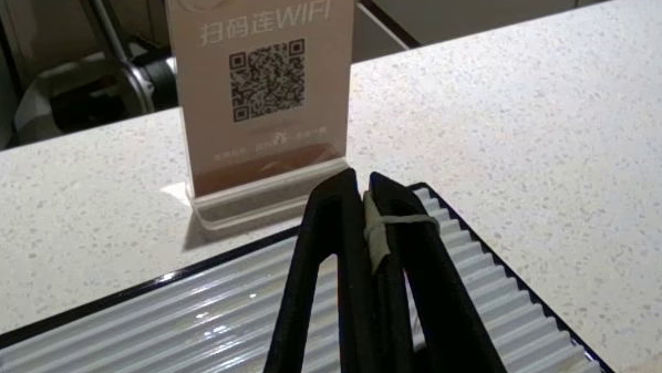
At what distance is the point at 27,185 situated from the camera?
1.446ft

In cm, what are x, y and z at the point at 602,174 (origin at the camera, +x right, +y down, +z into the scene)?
(17.4, -0.7, 46.8)

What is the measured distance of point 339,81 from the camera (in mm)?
418

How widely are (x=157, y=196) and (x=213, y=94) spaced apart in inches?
3.49

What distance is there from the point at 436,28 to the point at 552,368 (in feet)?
3.309

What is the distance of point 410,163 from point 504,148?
0.215 ft

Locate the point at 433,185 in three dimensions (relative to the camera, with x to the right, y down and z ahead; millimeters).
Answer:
(64, 0, 454)

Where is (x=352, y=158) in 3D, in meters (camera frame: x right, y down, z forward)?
(0.014, -0.017, 0.470)

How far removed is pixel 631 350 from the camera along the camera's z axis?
0.364m

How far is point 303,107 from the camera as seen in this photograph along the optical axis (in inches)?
16.50

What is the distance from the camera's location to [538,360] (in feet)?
1.169

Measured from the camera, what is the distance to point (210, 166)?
0.412 m

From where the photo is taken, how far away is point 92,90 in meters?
1.540

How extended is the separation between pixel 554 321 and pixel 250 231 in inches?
6.82

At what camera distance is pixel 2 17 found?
158.3 cm

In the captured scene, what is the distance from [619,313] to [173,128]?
11.79 inches

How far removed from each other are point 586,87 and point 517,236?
0.175 m

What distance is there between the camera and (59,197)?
433 millimetres
